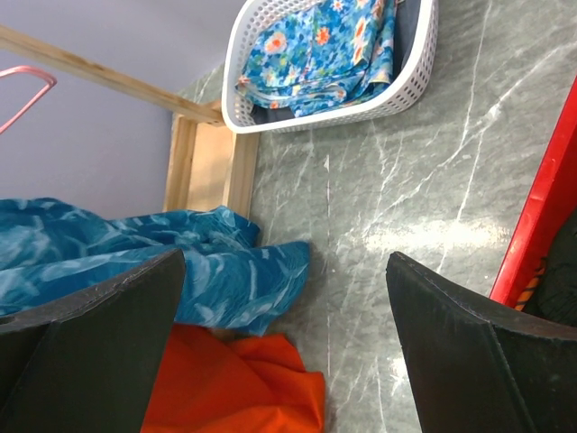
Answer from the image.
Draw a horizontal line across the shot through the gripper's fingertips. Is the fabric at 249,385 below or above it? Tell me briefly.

In the shot, the fabric at 249,385 is below the gripper's fingertips.

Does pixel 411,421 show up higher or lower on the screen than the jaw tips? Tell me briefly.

Pixel 411,421 is lower in the picture.

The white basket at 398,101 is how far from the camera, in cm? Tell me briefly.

Maybe 42.2 cm.

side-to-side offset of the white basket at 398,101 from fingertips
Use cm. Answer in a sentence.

My estimate is 12.5 cm right.

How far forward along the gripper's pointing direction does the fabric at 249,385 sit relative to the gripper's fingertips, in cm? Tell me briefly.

The fabric at 249,385: 4.5 cm.

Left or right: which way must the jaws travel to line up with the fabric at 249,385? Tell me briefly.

Left for the fabric at 249,385.

